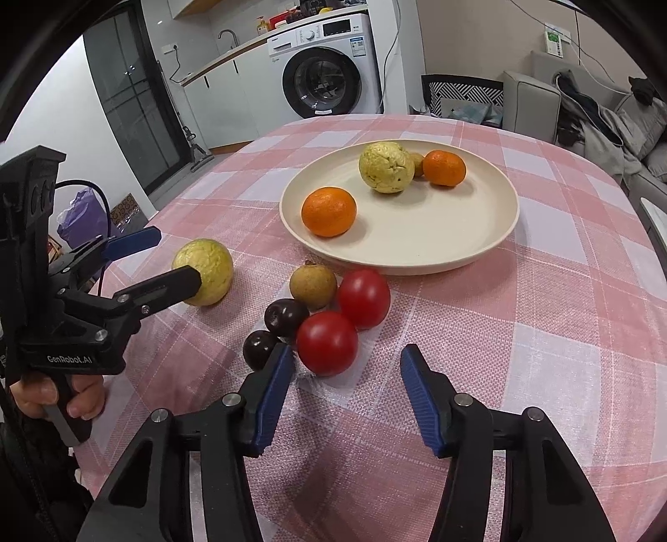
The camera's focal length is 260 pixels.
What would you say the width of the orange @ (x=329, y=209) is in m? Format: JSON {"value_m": 0.040}
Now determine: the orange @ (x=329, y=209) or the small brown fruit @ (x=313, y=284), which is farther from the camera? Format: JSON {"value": "orange"}
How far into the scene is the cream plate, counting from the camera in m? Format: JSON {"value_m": 0.183}
